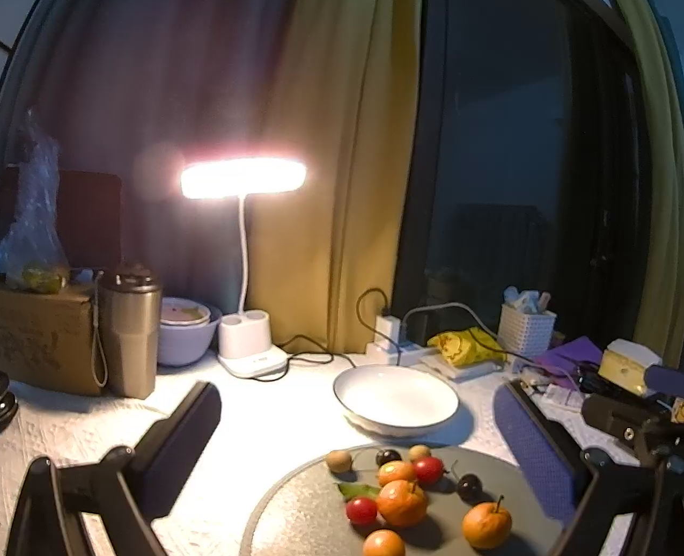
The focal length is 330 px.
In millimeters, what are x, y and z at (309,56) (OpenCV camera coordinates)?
(-55, -357, 441)

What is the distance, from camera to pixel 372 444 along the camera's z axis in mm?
352

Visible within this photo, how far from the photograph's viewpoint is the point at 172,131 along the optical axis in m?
0.469

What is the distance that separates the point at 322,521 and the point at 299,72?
23.15 inches

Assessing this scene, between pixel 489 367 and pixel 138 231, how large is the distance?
69.8cm

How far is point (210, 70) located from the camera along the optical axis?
1.503ft

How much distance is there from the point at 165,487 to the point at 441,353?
0.604 metres

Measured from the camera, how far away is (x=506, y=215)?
802mm

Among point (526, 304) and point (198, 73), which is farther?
point (526, 304)

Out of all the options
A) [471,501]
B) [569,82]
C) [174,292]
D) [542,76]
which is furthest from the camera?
[569,82]

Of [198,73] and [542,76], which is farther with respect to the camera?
[542,76]

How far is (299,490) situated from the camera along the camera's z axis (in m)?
0.264

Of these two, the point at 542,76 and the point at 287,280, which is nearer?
the point at 287,280

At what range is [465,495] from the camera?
25.1 cm

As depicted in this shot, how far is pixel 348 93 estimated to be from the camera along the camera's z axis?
1.605ft

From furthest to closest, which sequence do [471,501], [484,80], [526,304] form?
[484,80]
[526,304]
[471,501]

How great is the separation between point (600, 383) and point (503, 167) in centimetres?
59.1

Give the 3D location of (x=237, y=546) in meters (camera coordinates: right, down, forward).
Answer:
(-0.085, 0.208, 0.184)

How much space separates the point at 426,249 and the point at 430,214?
0.077m

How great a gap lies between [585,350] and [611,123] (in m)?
0.915

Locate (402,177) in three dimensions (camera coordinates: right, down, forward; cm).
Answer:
(10.1, -17.0, 53.3)

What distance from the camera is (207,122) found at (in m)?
0.484

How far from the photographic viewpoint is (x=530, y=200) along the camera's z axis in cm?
84.2
